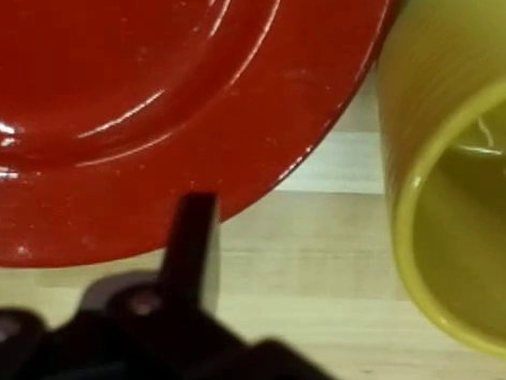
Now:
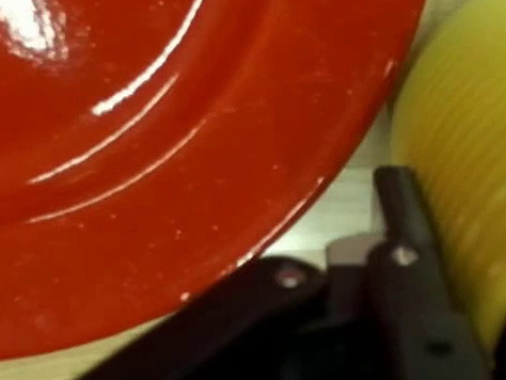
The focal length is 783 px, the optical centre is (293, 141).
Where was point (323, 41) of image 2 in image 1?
[308, 43]
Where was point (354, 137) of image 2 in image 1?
[330, 117]
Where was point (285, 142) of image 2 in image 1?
[276, 118]
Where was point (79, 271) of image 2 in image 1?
[116, 204]
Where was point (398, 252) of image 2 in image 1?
on the gripper
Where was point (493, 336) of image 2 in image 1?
on the gripper
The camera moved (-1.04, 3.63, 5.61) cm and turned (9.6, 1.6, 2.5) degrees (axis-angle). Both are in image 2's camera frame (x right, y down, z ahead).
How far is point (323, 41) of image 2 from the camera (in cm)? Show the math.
In image 1: (308, 43)
Lens distortion: small
With the camera's turn undone = (308, 43) rotated by (-9.6, -1.6, -2.5) degrees = (285, 175)
Disparity in y = 175 - 41 = 134 px
Pixels from centre = 175 - 141 = 34 px
Depth = (focal length · move down - pixels from centre · move ahead) / disparity = (783 · 3.63 - 34 · 5.61) / 134 = (2842.29 - 190.74) / 134 = 2651.55 / 134 = 19.8 cm
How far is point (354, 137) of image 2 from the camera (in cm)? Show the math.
In image 1: (330, 117)
Lens distortion: small
With the camera's turn undone = (330, 117) rotated by (-9.6, -1.6, -2.5) degrees = (310, 248)
Disparity in y = 248 - 137 = 111 px
Pixels from centre = 248 - 141 = 107 px
Depth = (focal length · move down - pixels from centre · move ahead) / disparity = (783 · 3.63 - 107 · 5.61) / 111 = (2842.29 - 600.27) / 111 = 2242.02 / 111 = 20.2 cm
